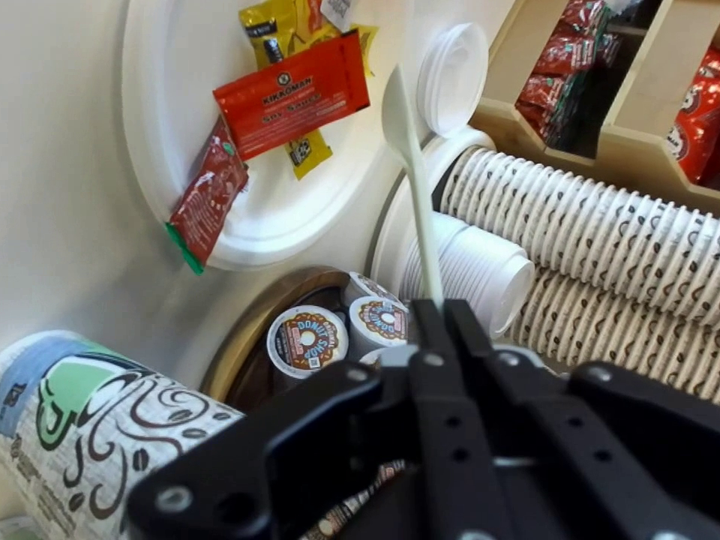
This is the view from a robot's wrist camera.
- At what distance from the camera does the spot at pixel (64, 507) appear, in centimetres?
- Maybe 18 centimetres.
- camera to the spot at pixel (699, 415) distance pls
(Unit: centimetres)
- Its depth is about 11 centimetres.
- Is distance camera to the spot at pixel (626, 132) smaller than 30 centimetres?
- no
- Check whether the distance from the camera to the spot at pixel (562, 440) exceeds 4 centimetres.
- yes
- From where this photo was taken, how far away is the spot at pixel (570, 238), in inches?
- 18 inches.
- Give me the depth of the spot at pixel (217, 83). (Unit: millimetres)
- Maybe 270 millimetres.
